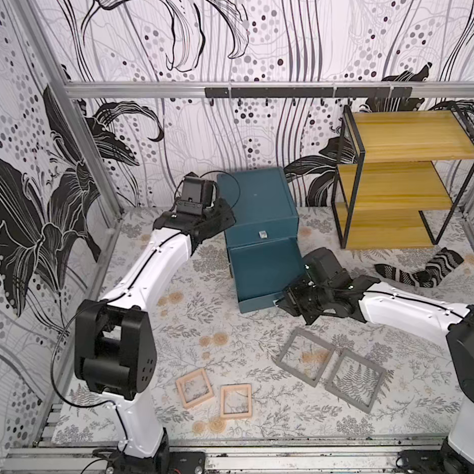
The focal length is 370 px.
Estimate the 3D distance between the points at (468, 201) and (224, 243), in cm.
84.2
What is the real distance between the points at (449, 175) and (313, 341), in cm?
70.3
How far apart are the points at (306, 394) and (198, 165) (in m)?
0.728
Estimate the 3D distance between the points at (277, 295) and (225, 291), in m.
0.208
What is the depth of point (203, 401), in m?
0.844
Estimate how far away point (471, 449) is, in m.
0.616
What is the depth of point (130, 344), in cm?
47.5
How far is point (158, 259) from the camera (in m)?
0.571
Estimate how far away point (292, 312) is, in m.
0.821
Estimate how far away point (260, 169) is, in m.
1.163
